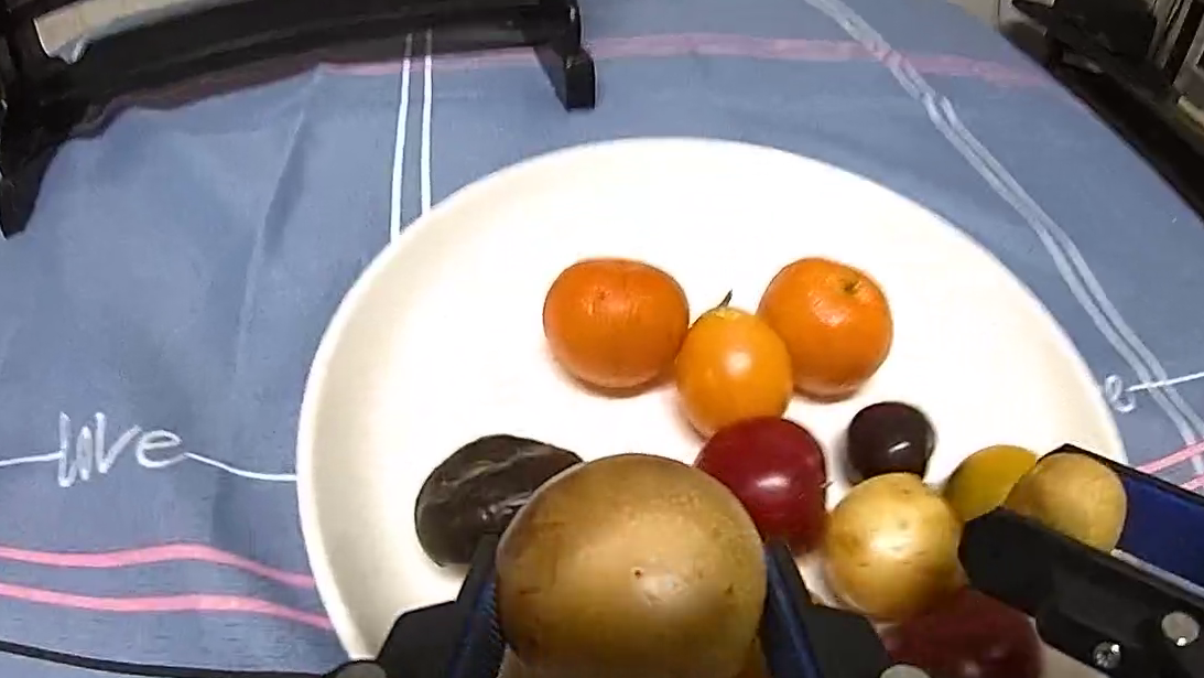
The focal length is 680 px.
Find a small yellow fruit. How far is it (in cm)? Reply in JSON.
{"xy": [1072, 497], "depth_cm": 11.5}
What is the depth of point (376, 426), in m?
0.180
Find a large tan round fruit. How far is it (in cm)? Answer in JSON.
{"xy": [631, 585], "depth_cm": 9.6}
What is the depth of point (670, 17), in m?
0.413
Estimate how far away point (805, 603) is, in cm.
9.6
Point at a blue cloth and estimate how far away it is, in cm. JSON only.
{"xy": [136, 299], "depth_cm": 21.7}
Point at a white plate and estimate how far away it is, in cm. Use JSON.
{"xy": [741, 200], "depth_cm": 26.0}
